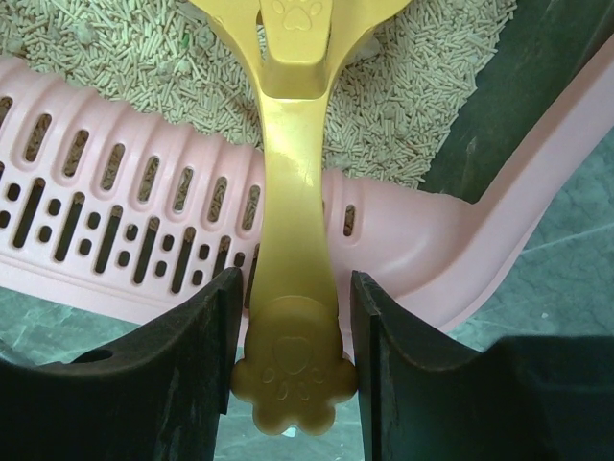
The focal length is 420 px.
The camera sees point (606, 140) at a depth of 215 millimeters.
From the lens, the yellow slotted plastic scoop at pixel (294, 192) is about 130 millimeters away.
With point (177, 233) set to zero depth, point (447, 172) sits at 45 millimeters.
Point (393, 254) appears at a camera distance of 152 millimeters.
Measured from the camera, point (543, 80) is 150 millimeters away.
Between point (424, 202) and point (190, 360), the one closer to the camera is point (190, 360).
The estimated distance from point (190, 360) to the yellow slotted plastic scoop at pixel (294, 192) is 67 millimeters.
